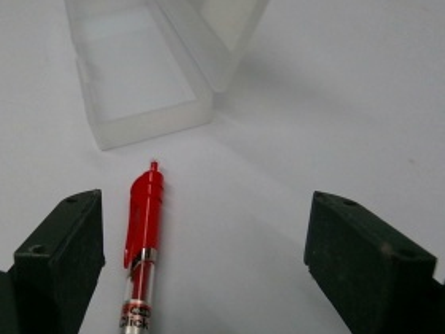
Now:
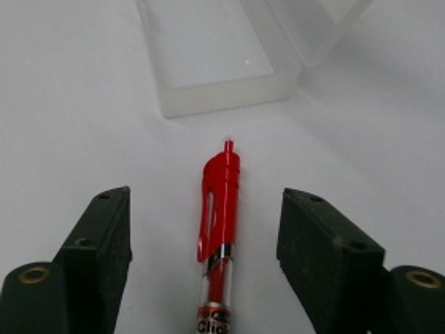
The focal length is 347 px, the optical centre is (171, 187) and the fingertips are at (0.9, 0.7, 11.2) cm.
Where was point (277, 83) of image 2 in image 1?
[197, 108]
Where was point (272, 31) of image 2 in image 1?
[191, 65]
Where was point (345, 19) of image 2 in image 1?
[238, 46]
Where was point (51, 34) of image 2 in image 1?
[5, 91]
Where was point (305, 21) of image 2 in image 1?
[212, 53]
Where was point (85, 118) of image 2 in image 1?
[31, 158]
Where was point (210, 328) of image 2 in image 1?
[129, 322]
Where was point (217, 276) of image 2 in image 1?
[138, 276]
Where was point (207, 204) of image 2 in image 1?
[133, 218]
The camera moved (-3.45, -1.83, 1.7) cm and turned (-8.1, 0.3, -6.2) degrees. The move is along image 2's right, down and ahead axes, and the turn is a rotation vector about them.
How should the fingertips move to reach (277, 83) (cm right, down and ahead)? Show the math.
Match in image 1: (197, 108)
Lens distortion: small
Corrected for the turn = (197, 108) rotated by (8.1, -0.3, 6.2) degrees = (208, 58)
Shift in x = 208 - 277 = -69 px
Pixels from centre = 208 - 171 = 37 px
Depth = (focal length · move right - pixels from centre · move ahead) / shift = (347 · (-3.45) - 37 · 1.7) / (-69) = (-1197.15 - 62.9) / (-69) = -1260.05 / (-69) = 18.3 cm
Right of the camera = (x - centre x) · depth / focal length = (277 - 171) · 18.3 / 347 = 5.6 cm
Down from the camera = (y - centre y) · depth / focal length = (83 - 187) · 18.3 / 347 = -5.5 cm
From the fingertips = (right, down, depth) - fingertips = (5.6, -5.5, 18.3) - (0.9, 0.7, 11.2) = (4.7, -6.2, 7.1) cm
Would the fingertips close on that exact spot? no
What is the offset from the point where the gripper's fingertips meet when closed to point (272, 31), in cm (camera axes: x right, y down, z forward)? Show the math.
Match in image 1: (191, 65)
Lens distortion: small
Corrected for the turn = (191, 65) rotated by (8.1, -0.3, 6.2) degrees = (207, 10)
Shift in x = 207 - 272 = -65 px
Pixels from centre = 207 - 171 = 36 px
Depth = (focal length · move right - pixels from centre · move ahead) / shift = (347 · (-3.45) - 36 · 1.7) / (-65) = (-1197.15 - 61.2) / (-65) = -1258.35 / (-65) = 19.4 cm
Right of the camera = (x - centre x) · depth / focal length = (272 - 171) · 19.4 / 347 = 5.6 cm
Down from the camera = (y - centre y) · depth / focal length = (31 - 187) · 19.4 / 347 = -8.7 cm
From the fingertips = (right, down, depth) - fingertips = (5.6, -8.7, 19.4) - (0.9, 0.7, 11.2) = (4.7, -9.4, 8.2) cm
Would the fingertips close on that exact spot? no
